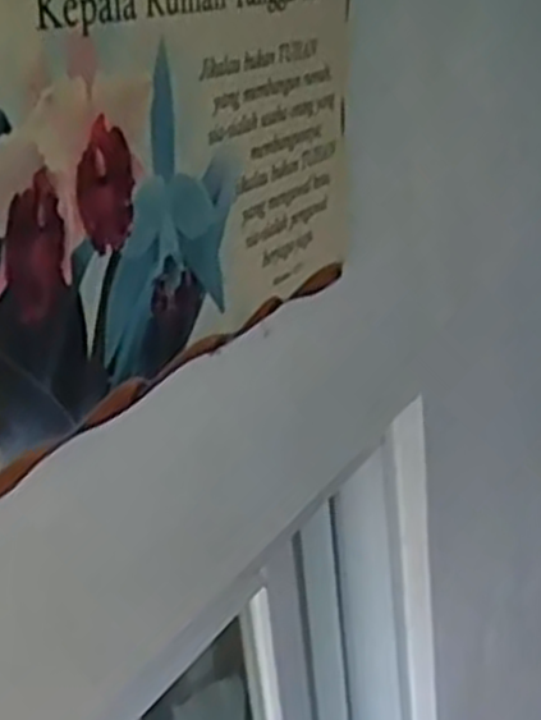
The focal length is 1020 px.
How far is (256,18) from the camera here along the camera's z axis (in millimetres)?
479

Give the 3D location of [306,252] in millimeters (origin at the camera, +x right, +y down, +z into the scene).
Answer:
(20, -59, 568)

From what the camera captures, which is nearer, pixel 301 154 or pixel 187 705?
pixel 301 154

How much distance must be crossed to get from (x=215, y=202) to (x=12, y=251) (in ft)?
0.44

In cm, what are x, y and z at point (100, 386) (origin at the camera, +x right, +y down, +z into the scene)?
(-7.0, 1.1, 42.5)

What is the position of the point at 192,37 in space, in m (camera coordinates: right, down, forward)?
(-0.033, -0.136, 0.437)

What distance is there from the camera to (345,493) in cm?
85.2

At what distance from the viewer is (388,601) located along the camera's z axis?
902mm

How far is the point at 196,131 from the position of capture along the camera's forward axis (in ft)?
1.49

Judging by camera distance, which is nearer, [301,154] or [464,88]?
[301,154]

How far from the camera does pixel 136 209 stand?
422 millimetres

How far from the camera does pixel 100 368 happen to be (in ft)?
1.39

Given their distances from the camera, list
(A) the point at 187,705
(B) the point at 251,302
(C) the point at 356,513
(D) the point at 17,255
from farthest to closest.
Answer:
(C) the point at 356,513, (A) the point at 187,705, (B) the point at 251,302, (D) the point at 17,255

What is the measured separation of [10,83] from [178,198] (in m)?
0.11

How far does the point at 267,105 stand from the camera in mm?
503

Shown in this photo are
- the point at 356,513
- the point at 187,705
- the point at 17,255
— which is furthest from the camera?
the point at 356,513

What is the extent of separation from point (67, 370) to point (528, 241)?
858 millimetres

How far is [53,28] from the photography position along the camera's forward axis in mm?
361

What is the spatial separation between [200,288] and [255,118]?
87 mm

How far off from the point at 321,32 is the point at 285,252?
0.382 ft

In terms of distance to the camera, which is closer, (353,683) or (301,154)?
(301,154)

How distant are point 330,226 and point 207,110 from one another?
150 millimetres

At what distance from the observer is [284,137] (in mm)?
523
